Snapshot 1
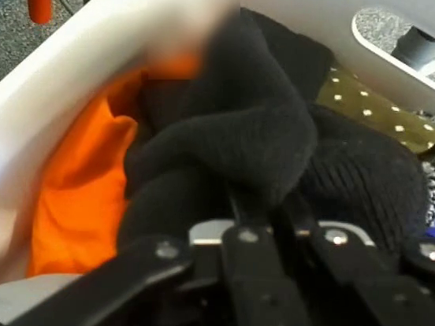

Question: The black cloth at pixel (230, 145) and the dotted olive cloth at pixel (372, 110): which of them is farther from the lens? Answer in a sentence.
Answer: My answer is the dotted olive cloth.

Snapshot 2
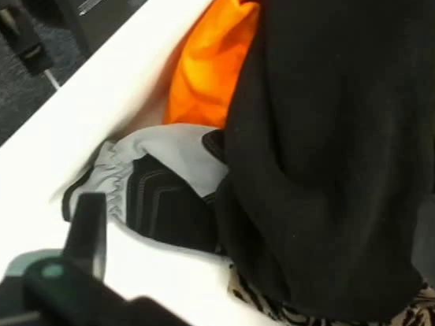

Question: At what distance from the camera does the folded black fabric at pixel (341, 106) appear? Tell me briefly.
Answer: About 357 mm from the camera.

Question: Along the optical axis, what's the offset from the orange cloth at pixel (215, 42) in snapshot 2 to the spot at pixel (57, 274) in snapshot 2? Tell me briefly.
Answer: Just about -282 mm.

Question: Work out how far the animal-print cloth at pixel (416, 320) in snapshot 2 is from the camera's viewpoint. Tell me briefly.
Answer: Maybe 418 mm.

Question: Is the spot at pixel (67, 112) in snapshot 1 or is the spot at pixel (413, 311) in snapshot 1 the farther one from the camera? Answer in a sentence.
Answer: I'd go with the spot at pixel (67, 112) in snapshot 1.

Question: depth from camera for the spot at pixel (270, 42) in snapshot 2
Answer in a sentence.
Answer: I'd say 382 mm.

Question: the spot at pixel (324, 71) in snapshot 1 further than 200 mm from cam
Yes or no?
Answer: yes

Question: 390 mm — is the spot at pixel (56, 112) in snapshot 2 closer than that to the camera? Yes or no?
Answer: yes

